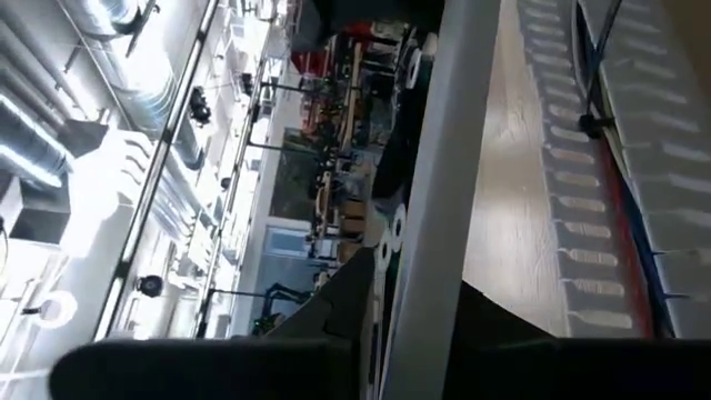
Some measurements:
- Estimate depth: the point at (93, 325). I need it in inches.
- 100.7 in.
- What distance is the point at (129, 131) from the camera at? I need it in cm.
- It's about 269.3 cm away.
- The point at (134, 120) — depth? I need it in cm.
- Close to 279.0 cm.
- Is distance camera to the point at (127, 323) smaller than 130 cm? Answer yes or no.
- no
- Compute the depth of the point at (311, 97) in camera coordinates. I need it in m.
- 3.482 m.
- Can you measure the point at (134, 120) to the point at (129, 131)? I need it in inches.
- Roughly 5.7 in.
